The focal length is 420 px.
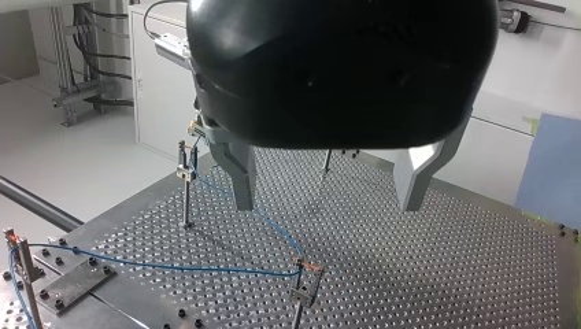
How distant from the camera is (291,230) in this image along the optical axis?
2.584 feet

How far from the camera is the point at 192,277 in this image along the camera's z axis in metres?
0.654

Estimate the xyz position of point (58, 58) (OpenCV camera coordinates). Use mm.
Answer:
(-1220, -614, 2151)

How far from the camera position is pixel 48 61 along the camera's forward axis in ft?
8.187

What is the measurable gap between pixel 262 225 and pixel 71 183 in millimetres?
1460

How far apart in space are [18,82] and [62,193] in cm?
127.1

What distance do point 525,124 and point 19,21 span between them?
2.739m

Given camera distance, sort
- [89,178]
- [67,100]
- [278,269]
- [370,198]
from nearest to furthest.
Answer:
[278,269], [370,198], [89,178], [67,100]

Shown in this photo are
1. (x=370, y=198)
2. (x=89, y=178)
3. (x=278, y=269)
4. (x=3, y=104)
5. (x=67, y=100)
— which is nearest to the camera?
(x=278, y=269)

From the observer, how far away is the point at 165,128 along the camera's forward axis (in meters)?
2.083

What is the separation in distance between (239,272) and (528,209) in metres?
0.908

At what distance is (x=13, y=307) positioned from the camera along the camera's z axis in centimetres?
55.8

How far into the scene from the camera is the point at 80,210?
1759 mm

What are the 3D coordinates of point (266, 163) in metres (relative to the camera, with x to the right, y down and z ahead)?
(-0.067, -0.032, 0.979)

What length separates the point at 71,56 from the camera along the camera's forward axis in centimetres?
229.4

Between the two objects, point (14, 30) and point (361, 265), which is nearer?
point (361, 265)

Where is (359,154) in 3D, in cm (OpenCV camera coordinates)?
(17.0, -6.1, 109.4)

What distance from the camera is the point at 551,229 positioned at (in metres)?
0.931

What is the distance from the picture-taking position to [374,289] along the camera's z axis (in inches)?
27.35

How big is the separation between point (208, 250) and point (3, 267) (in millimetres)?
328

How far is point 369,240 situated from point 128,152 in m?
1.712

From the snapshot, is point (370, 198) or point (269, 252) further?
point (370, 198)

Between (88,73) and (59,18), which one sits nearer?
(59,18)
